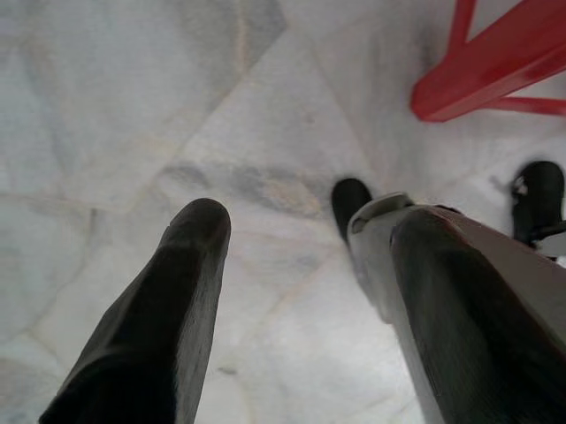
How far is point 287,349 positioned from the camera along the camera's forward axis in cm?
64.7

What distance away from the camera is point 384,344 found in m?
0.639

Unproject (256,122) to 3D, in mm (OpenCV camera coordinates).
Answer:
(-47, -148, 603)

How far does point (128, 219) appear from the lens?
24.99 inches

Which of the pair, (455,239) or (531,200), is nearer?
(455,239)

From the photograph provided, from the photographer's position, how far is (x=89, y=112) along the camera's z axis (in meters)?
0.615

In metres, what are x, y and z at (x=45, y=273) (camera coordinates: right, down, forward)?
(-0.434, 0.114, 0.655)

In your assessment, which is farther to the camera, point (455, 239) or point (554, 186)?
point (554, 186)

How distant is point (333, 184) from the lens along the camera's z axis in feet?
2.003

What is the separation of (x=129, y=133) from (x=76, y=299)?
31.9cm

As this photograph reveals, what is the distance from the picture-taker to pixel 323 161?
607 mm

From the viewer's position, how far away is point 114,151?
621mm

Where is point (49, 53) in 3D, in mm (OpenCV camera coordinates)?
(-396, -266, 606)

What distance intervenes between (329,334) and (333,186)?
0.859 ft

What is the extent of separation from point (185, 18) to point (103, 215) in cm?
36.4

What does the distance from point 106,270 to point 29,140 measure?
0.863 feet

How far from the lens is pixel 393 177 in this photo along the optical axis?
23.83 inches

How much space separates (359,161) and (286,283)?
0.245 metres

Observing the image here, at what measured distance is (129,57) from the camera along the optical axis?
59.9 cm

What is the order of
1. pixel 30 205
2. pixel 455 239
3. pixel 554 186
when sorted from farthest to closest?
1. pixel 30 205
2. pixel 554 186
3. pixel 455 239

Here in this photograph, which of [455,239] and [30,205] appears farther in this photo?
[30,205]

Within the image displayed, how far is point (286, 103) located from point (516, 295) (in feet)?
1.864

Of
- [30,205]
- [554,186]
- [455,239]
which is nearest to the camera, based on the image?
[455,239]
